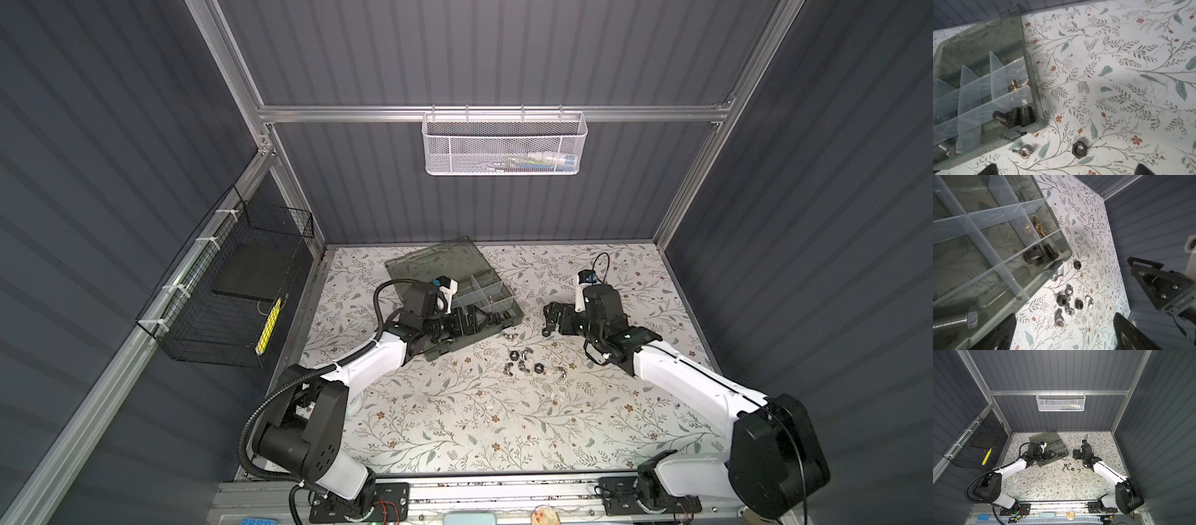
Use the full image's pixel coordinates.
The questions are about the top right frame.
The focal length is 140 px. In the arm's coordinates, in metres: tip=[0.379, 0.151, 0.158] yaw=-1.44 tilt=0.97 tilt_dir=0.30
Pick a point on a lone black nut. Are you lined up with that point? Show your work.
Lone black nut: at (1079, 148)
Going straight down, the gripper lands at: (1090, 172)
Offset right in the picture ≈ -0.016 m
Offset up in the picture ≈ 0.033 m
Picture right, in the arm's axes = (cos(yaw), sin(yaw)) = (cos(-1.44), sin(-1.44)) = (0.130, -0.991)
Picture up, in the arm's axes = (-sin(yaw), cos(yaw)) = (0.991, 0.130)
Move = offset right × picture right + offset up × picture up = -0.016 × (0.130, -0.991) + 0.033 × (0.991, 0.130) = (0.031, 0.020) m
New position = tip + move = (0.379, 0.151) + (0.031, 0.020) = (0.410, 0.171) m
Length of the move = √(0.031² + 0.020²) = 0.037 m
Lined up (within 0.02 m)? 0.037 ≥ 0.02, so no
